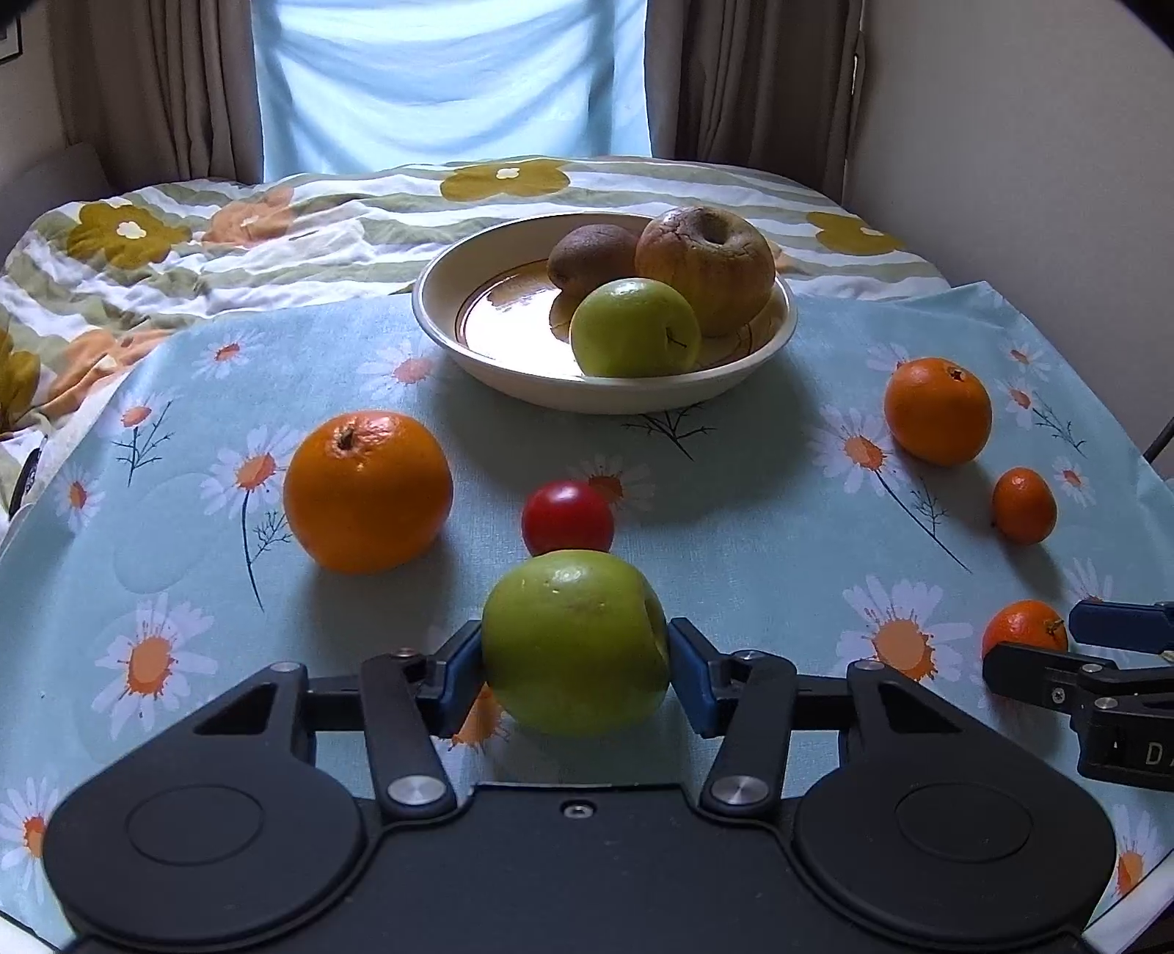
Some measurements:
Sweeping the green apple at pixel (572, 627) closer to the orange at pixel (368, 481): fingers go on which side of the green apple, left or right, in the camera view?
Right.
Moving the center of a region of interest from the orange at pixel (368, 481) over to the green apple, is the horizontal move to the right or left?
Right.
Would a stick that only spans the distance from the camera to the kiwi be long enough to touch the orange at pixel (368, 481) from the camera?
Yes.
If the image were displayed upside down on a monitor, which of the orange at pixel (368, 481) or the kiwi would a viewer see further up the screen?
The orange.
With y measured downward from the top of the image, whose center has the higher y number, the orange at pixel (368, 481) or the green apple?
The green apple.
